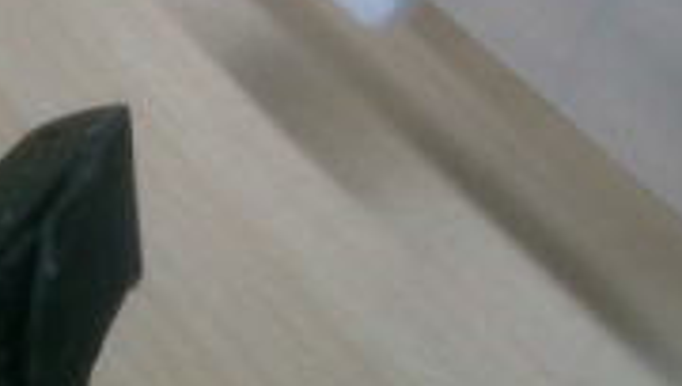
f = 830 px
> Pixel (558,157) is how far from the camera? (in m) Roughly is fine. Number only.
0.22
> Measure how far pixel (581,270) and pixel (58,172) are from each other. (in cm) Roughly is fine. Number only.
15
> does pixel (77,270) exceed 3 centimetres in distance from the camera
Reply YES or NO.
YES
